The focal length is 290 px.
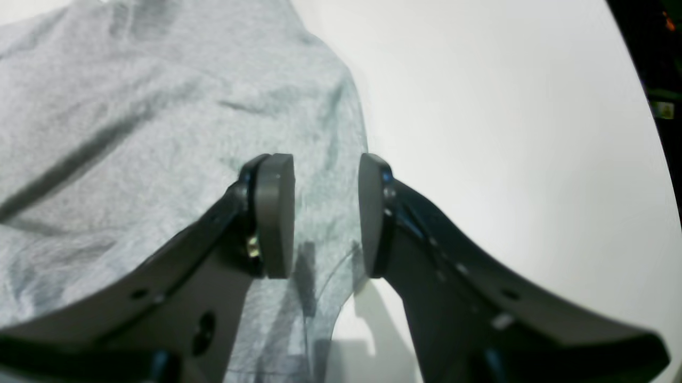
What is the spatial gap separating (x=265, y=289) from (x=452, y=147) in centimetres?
19.5

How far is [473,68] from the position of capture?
0.288 meters

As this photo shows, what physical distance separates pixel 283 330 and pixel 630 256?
0.282 metres

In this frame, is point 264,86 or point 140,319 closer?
point 140,319

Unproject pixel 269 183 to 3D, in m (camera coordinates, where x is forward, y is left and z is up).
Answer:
(0.090, 0.022, 0.003)

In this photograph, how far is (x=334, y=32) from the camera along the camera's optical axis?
11.60 inches

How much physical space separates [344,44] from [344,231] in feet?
0.616

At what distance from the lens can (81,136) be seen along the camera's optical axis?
23.9cm

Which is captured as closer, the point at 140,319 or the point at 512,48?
the point at 140,319

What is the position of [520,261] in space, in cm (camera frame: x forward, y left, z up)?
(22.9, -14.2, -5.5)

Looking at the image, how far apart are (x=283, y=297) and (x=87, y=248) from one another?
148 mm

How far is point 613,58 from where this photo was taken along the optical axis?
30.3cm

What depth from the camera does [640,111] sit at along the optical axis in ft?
0.927

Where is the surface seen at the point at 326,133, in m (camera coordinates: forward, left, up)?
(0.256, 0.013, 0.051)

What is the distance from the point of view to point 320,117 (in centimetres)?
26.0

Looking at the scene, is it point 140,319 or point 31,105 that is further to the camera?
point 31,105

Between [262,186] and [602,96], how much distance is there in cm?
35.7

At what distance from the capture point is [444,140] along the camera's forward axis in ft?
0.855

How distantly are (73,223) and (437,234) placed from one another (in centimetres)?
27.1

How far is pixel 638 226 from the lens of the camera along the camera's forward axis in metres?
0.244

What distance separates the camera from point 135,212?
225 millimetres

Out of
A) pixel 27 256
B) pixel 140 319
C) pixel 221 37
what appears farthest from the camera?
pixel 221 37

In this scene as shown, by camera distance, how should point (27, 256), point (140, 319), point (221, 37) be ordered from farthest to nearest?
point (221, 37), point (27, 256), point (140, 319)
